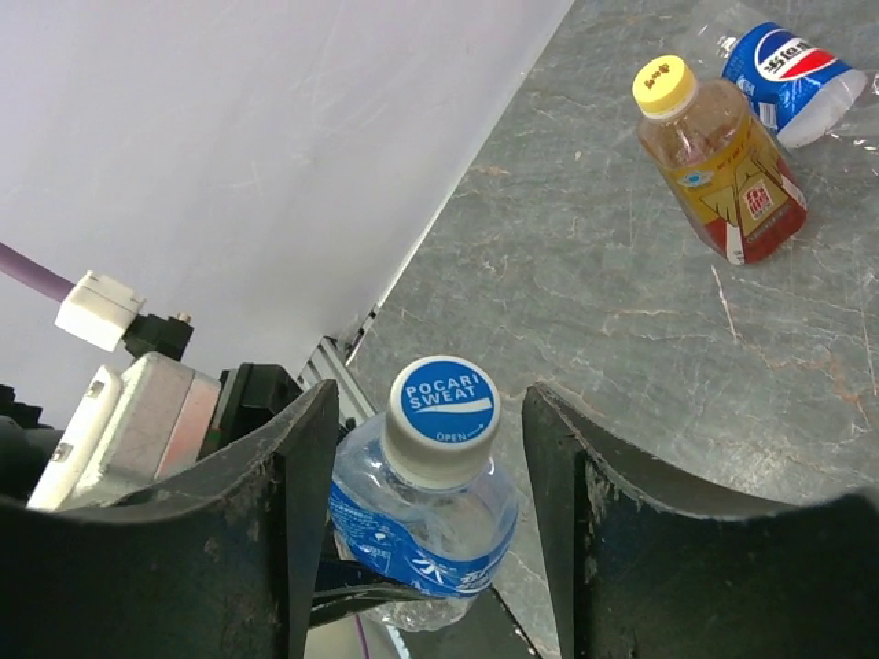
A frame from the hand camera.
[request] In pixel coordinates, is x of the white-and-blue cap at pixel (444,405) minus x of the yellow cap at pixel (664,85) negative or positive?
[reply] negative
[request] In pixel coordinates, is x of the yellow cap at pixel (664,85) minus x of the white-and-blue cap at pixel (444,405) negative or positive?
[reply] positive
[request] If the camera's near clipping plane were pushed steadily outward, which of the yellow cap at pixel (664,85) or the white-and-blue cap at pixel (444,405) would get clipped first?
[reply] the white-and-blue cap
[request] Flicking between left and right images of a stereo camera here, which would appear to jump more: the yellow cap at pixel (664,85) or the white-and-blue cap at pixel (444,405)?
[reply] the white-and-blue cap
